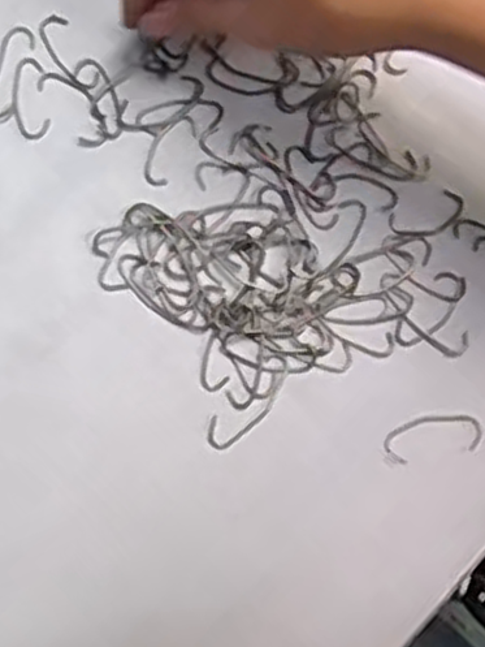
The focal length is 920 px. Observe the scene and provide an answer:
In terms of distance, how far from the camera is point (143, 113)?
36.9 centimetres

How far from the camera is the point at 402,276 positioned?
1.200ft

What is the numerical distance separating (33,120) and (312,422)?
163mm

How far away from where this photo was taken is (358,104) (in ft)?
1.240

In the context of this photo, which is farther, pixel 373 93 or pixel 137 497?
pixel 373 93

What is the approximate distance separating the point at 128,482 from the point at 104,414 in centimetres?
2.6

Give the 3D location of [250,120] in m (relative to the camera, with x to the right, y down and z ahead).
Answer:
(0.003, -0.083, 0.373)

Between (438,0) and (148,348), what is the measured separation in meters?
0.162

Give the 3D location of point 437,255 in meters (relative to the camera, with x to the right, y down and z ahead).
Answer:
(0.077, -0.027, 0.369)

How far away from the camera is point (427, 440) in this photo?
0.354 meters

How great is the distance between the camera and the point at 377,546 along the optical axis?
13.55 inches

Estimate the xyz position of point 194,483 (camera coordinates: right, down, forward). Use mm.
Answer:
(-18, 57, 342)

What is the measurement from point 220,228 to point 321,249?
4.1 centimetres

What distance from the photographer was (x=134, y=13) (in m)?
0.343

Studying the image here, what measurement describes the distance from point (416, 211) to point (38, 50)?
0.170 metres

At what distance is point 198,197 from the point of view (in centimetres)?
36.5

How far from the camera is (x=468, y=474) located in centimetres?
35.2

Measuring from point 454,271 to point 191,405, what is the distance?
0.116m

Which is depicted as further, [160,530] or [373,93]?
[373,93]

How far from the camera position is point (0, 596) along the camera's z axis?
31.8 cm
